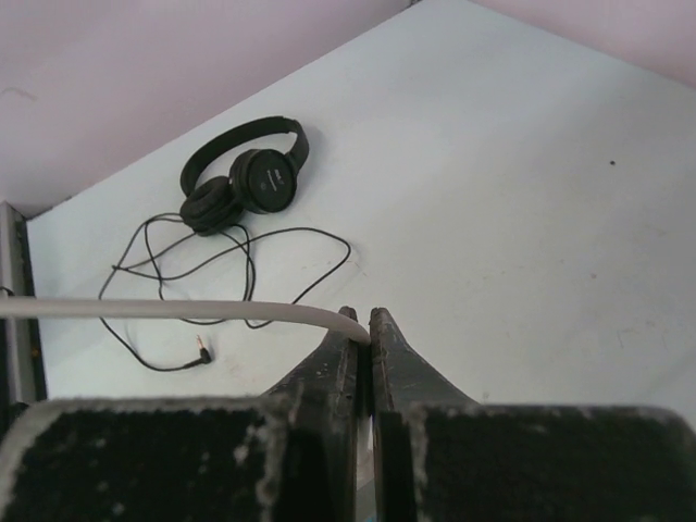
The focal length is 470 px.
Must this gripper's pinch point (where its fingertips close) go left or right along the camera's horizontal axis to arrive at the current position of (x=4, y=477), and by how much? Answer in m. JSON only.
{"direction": "left", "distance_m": 0.029}

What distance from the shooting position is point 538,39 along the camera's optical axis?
23.10 inches

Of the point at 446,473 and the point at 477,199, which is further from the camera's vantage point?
the point at 477,199

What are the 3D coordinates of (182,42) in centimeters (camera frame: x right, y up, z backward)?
(-23.5, 31.1, -67.3)

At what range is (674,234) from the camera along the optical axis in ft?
1.225

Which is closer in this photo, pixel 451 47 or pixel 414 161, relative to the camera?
pixel 414 161

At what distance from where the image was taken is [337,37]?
78.2cm

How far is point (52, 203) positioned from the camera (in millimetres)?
725

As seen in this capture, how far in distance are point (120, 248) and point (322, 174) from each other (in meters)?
0.252

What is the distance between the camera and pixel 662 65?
1.600 feet

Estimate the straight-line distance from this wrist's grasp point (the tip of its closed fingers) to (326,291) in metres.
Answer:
0.288

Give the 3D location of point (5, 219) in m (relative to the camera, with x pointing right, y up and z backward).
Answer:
(-0.473, 0.058, -0.663)

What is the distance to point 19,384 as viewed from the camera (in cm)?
46.5

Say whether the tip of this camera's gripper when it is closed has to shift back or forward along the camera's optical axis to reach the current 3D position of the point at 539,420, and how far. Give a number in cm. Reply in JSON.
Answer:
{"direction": "back", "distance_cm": 11.7}

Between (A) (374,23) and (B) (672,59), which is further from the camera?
(A) (374,23)

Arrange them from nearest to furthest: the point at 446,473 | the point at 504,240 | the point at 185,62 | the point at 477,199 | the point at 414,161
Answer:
1. the point at 446,473
2. the point at 504,240
3. the point at 477,199
4. the point at 414,161
5. the point at 185,62

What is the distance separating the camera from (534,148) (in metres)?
0.474

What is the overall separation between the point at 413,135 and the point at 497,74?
0.458 ft

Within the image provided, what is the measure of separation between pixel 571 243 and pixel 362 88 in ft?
1.174

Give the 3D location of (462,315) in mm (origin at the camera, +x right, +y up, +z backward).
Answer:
(95, -45, -383)

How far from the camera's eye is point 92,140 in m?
0.697

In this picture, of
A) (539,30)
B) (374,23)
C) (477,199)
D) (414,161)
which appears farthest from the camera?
(374,23)

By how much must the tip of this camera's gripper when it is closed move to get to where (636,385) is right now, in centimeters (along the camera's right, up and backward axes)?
(19.5, -6.8, -16.4)

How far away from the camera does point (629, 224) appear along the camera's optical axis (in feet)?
1.283

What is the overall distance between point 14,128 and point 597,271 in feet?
2.386

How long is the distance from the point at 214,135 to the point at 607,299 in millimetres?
526

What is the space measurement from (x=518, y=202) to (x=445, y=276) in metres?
0.106
